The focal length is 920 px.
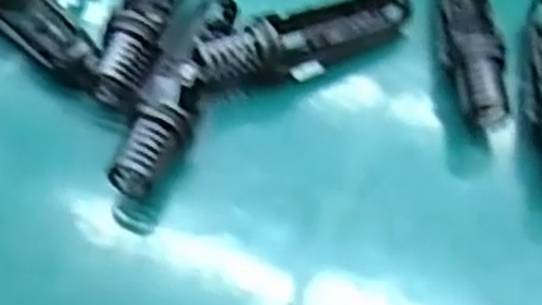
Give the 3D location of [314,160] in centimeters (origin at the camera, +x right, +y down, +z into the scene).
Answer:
(2.1, 0.4, 44.5)

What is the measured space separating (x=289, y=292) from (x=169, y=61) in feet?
0.41

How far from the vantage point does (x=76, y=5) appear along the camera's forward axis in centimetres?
50.9

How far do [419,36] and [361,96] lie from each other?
62mm

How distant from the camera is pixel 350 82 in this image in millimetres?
480

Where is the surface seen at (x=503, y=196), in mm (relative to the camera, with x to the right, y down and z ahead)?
(113, 21, 446)

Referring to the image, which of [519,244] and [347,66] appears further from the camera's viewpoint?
[347,66]

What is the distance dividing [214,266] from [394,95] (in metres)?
0.13

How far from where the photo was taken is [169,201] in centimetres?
43.8

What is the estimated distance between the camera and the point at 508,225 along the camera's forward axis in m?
0.43

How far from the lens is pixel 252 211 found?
1.415 feet

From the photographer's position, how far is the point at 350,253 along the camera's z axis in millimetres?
415

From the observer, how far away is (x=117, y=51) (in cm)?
43.9

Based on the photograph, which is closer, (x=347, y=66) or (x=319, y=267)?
(x=319, y=267)

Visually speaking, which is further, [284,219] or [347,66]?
[347,66]

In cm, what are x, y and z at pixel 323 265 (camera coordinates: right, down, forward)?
(2.4, 5.0, 41.2)

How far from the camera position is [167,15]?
1.551 ft

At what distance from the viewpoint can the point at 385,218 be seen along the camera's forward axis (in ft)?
1.40

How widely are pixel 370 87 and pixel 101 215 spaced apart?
153 millimetres

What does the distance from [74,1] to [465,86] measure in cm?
22.0

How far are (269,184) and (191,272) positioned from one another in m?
0.06
